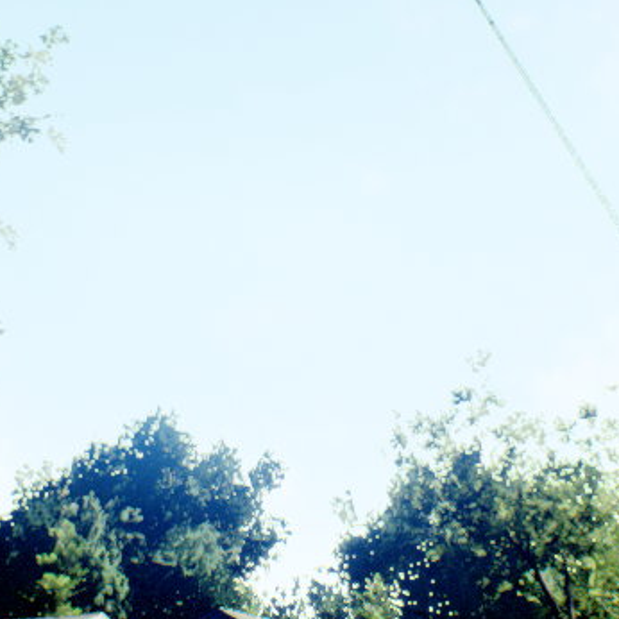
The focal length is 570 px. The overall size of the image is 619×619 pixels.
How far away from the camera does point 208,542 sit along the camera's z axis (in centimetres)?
5293

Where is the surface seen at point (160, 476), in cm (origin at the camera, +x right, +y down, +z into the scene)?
(-1609, 1740, 6293)

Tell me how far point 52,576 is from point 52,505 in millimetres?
9531

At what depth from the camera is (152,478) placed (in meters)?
61.9

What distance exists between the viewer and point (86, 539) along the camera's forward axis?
2060 inches

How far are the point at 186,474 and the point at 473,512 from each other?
104 ft

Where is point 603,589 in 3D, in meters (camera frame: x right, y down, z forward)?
(18.88, 17.77, 40.57)

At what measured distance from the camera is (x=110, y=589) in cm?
5103

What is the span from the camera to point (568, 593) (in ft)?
127

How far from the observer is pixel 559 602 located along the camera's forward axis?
140 feet

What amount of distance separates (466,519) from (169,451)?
33465 millimetres

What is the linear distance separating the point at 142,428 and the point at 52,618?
40328 millimetres

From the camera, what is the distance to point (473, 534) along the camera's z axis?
40977 millimetres

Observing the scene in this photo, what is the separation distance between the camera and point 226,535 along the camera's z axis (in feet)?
188

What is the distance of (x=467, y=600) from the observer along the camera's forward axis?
3067 inches

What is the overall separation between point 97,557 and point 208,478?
15.2 meters

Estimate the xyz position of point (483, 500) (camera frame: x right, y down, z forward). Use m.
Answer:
(11.34, 12.26, 40.18)
